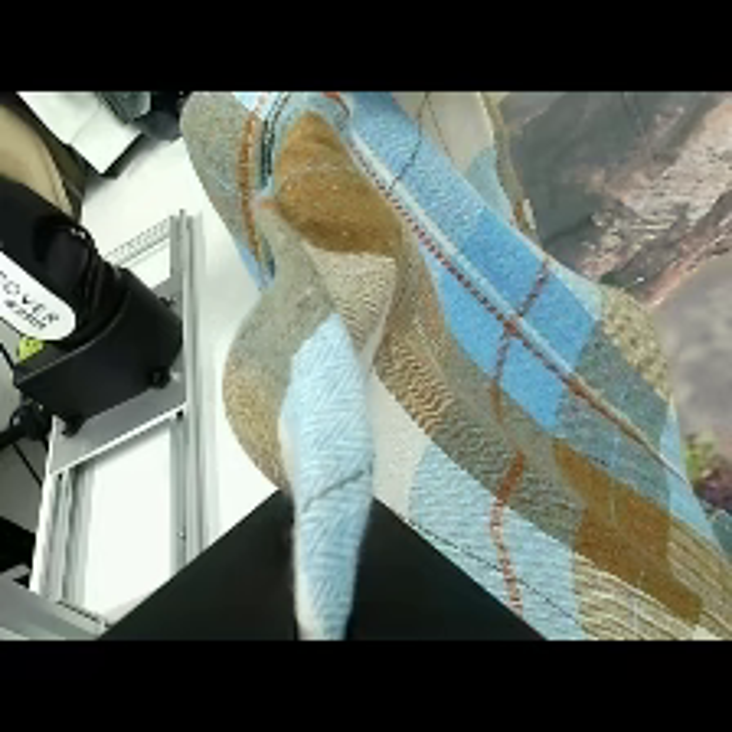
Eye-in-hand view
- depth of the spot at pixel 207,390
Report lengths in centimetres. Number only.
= 67.1
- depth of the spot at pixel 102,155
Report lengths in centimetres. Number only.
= 102.3
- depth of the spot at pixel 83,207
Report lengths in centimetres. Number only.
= 106.3
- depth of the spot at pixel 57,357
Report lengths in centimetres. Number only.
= 64.5
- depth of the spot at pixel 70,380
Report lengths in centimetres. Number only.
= 65.9
